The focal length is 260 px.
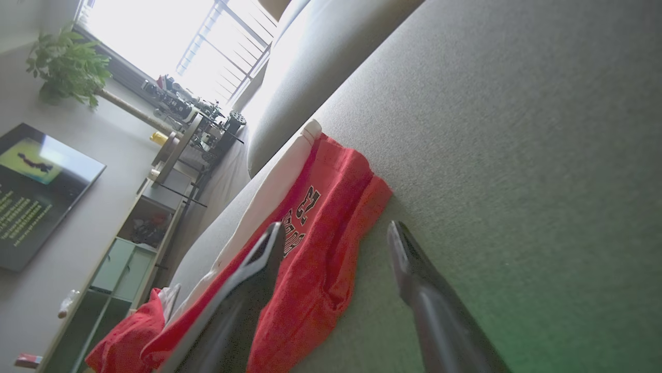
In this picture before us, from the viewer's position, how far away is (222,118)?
2.800 m

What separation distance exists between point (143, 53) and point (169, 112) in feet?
4.414

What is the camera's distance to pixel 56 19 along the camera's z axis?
2492 mm

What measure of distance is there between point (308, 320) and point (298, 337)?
1.2 cm

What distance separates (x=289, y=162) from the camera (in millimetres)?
236

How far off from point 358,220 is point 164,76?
3.258 metres

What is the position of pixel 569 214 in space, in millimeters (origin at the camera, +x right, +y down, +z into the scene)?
(101, 13, 105)

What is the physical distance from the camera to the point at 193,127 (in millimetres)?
2193

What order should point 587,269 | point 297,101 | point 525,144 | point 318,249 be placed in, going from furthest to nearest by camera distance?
point 297,101 > point 318,249 > point 525,144 > point 587,269

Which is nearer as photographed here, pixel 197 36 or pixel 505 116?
pixel 505 116

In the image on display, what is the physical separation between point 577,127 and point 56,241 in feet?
9.359

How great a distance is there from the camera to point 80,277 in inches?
72.95

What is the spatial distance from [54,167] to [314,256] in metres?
2.991

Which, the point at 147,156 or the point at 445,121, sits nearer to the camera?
the point at 445,121

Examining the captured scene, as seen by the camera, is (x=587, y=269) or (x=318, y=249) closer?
(x=587, y=269)

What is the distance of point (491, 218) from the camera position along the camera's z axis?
0.126 m

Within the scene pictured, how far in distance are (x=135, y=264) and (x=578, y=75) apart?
2481mm

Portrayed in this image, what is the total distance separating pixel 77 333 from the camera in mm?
1618

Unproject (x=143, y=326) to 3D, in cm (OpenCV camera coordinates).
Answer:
(-28.4, 21.4, 37.6)

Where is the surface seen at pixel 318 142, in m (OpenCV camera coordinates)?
(-0.011, -0.039, 0.234)

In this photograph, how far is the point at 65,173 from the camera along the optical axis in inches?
82.23

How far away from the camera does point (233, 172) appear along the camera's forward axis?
7.107 ft

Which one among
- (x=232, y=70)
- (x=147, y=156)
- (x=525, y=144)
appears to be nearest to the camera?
(x=525, y=144)
